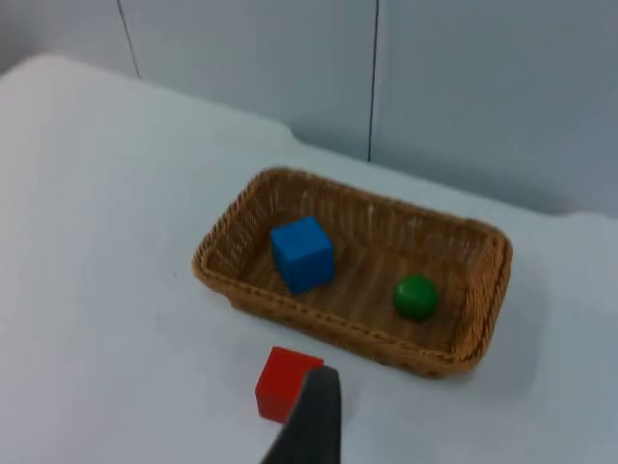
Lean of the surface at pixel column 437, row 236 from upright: 20 deg
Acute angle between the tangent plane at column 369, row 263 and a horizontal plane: 1 deg
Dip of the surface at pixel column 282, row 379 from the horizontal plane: 1 deg
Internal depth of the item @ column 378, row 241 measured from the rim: 5.3cm
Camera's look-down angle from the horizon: 45 deg
